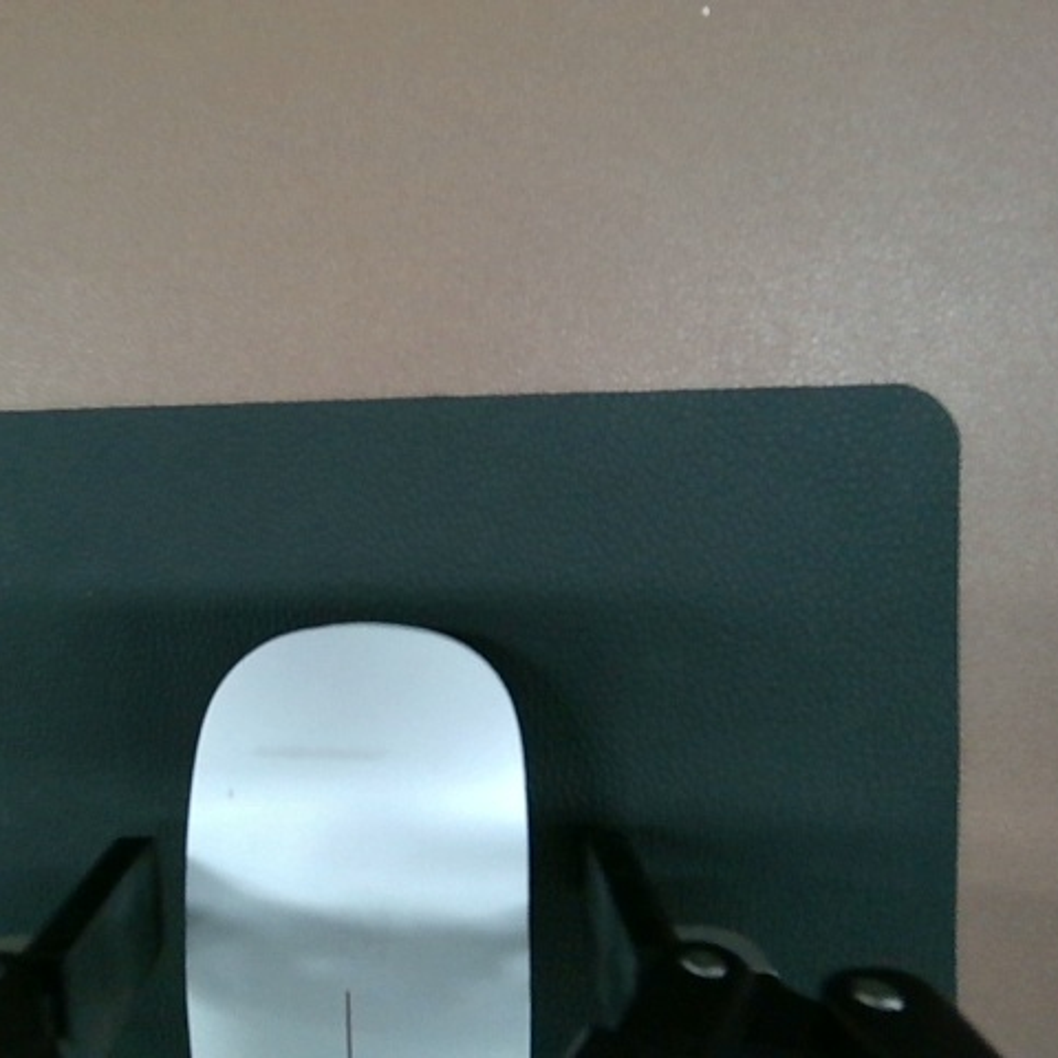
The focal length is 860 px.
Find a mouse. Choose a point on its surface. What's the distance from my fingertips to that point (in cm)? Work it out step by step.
Where the fingertips would meet: pixel (374, 861), depth ≈ 16.4 cm
Mouse: pixel (360, 803), depth ≈ 13.9 cm
Forward = object depth - fingertip depth = 13.9 - 16.4 = -2.5 cm
Right of the fingertips ≈ -0.1 cm
Down from the fingertips ≈ -1.9 cm
Straight-line distance = √(forward² + right² + down²) = √((-2.5)² + (-0.1)² + (-1.9)²) = 3.1 cm
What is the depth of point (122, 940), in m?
0.135
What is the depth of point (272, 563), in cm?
15.8
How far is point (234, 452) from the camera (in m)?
0.158
